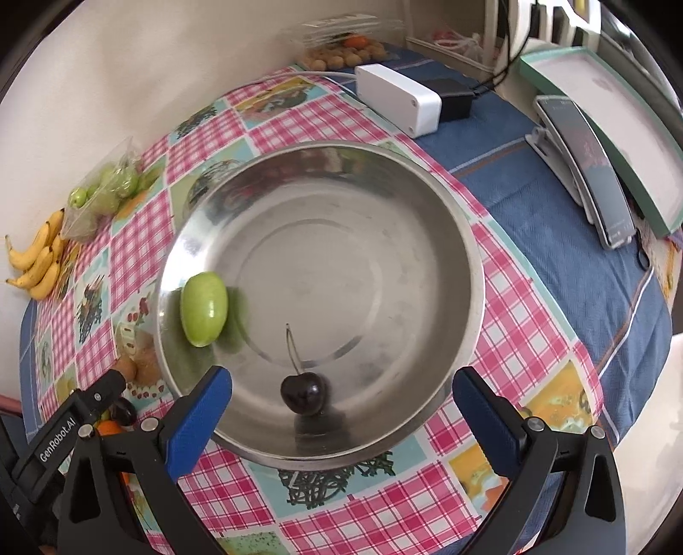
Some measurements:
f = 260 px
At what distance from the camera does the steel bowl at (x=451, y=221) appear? Close to 0.149 m.
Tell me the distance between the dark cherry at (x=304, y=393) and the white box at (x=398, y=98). Looks like 0.265 m.
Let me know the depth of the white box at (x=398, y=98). I'd say 0.198 m.
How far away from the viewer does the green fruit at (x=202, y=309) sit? Depth: 0.160 m.
